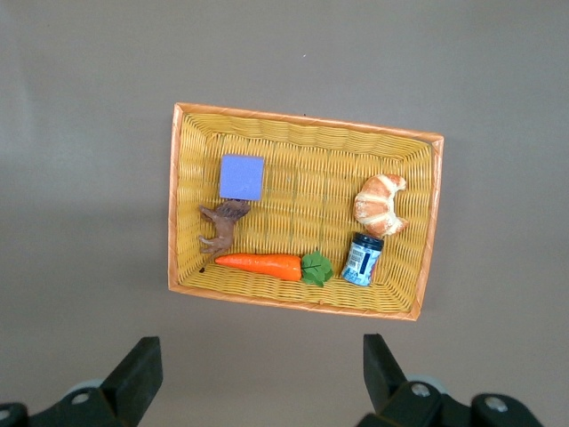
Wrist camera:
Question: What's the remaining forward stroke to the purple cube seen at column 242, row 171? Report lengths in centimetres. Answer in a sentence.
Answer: The forward offset of the purple cube seen at column 242, row 171 from the gripper's fingertips along the gripper's axis is 34.5 centimetres.

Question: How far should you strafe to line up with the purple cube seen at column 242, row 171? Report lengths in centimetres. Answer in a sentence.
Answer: Taken left-right from the claw, the purple cube seen at column 242, row 171 is located 4.9 centimetres left.

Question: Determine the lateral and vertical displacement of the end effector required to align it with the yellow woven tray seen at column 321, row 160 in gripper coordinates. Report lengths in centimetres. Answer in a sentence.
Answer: In the gripper's own frame, pointing the fingers straight at the yellow woven tray seen at column 321, row 160 calls for a shift of 7.1 centimetres right and 10.1 centimetres up.

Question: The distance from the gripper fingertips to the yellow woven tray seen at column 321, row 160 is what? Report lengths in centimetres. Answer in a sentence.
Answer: The distance from the fingertips to the yellow woven tray seen at column 321, row 160 is 42.1 centimetres.

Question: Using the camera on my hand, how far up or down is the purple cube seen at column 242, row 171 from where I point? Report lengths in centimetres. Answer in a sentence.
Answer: Seen from the wrist camera, the purple cube seen at column 242, row 171 sits off the gripper axis vertically, at 8.3 centimetres up.

